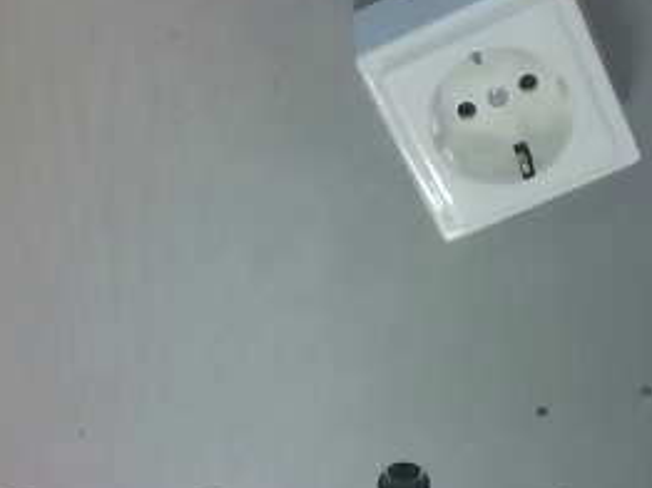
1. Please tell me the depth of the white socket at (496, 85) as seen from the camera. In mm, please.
Depth: 424 millimetres.
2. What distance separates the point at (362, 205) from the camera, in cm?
47.7 centimetres or so.
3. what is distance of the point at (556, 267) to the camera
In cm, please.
It's 48.1 centimetres away.
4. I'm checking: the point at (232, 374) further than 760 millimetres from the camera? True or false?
false
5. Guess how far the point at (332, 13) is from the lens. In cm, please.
Estimated at 45.3 centimetres.
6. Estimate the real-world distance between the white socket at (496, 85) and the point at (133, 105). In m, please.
Best guess: 0.116 metres.
